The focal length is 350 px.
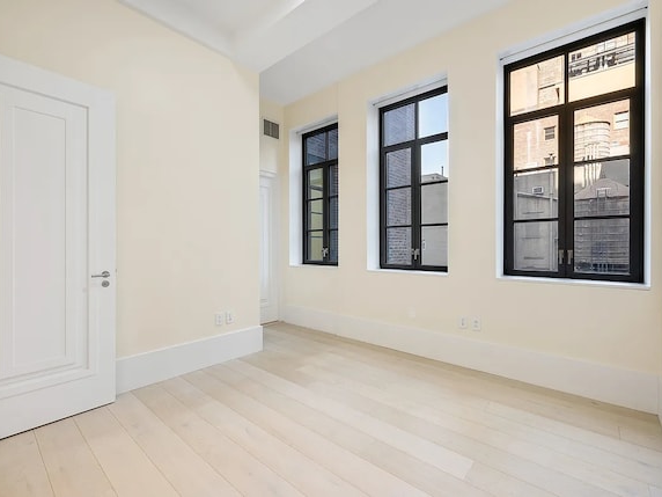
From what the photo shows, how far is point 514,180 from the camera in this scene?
3.18 meters

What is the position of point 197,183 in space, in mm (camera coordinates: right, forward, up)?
(-1241, 3198, 600)

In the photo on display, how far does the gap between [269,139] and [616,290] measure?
4257 mm

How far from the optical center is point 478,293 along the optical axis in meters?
3.23

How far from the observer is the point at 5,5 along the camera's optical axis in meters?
2.18

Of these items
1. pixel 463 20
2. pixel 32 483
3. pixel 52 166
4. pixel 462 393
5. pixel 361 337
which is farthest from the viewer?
pixel 361 337

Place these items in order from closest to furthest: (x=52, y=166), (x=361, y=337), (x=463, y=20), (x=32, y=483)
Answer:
(x=32, y=483) < (x=52, y=166) < (x=463, y=20) < (x=361, y=337)

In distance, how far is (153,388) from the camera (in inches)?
108

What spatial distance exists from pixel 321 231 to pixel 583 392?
11.2ft

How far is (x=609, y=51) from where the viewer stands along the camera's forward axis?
9.04 feet

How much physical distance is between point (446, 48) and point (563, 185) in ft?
5.64

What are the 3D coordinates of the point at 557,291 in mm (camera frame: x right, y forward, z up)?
(1788, 2798, -339)

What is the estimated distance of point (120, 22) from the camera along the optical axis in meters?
2.69

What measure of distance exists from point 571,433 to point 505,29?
3.14m

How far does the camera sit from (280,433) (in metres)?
2.08

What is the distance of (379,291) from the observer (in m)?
4.01

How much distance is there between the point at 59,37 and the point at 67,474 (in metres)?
2.76

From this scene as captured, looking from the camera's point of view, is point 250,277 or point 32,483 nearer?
point 32,483

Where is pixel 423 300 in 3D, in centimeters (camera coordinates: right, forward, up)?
(95, 362, -54)

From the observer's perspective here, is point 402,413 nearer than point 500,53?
Yes

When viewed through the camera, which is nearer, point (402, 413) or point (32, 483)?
point (32, 483)

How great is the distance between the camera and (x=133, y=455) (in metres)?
1.86

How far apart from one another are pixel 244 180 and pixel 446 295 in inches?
92.7
